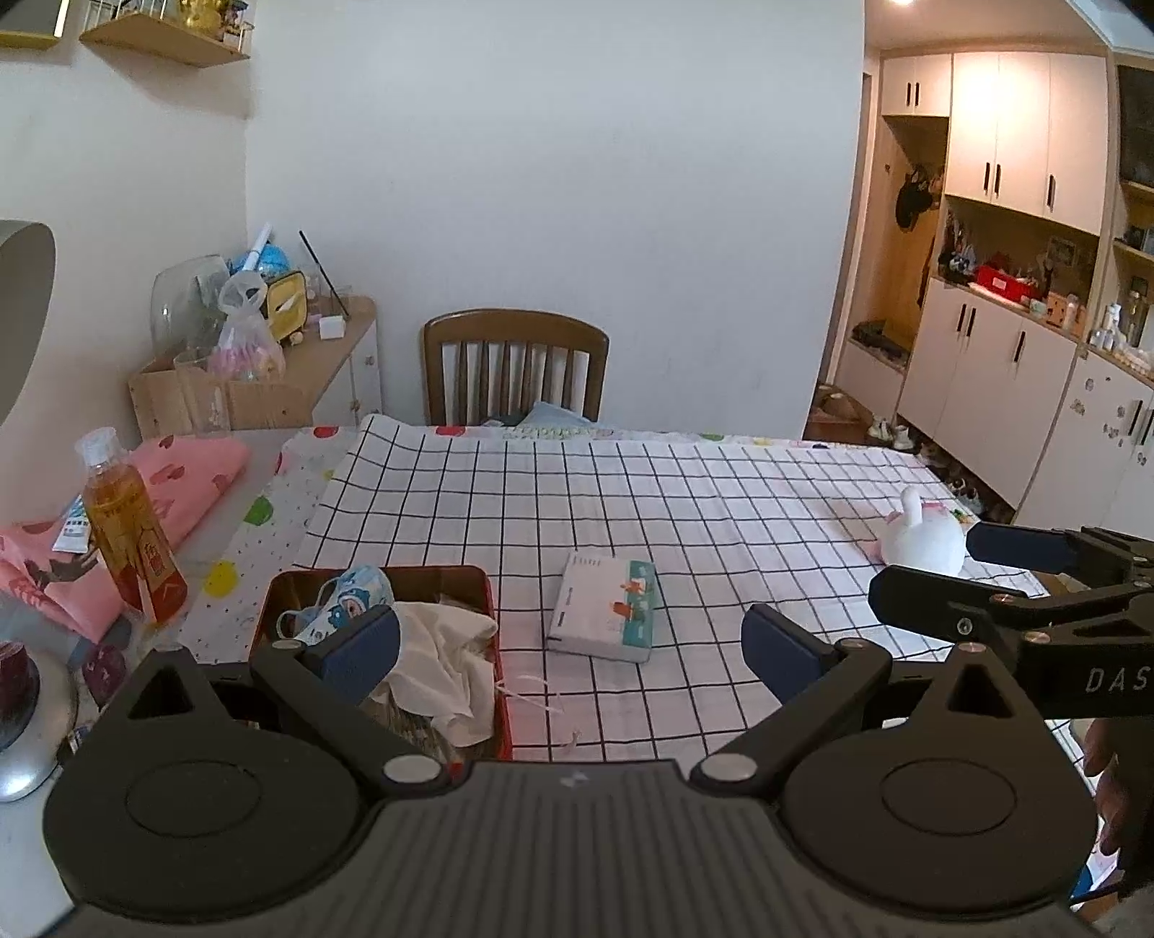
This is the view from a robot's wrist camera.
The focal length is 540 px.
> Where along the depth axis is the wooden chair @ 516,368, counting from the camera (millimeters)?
1329 millimeters
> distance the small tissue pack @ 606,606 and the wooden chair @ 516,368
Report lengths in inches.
38.3 inches
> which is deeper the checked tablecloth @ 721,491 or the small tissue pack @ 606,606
the checked tablecloth
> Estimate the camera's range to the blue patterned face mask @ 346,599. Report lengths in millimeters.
332 millimeters
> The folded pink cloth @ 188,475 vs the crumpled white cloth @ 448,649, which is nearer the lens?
the crumpled white cloth
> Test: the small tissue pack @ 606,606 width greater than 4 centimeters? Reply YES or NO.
YES
